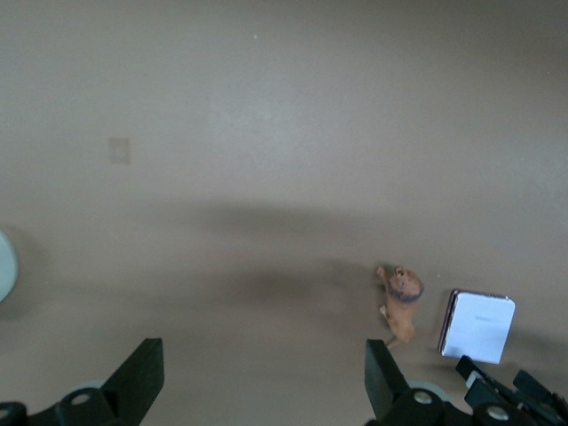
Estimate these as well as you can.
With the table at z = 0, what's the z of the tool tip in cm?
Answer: 24.8
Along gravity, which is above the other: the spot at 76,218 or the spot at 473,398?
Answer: spot at 473,398
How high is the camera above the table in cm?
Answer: 40.1
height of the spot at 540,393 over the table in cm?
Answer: 8.3
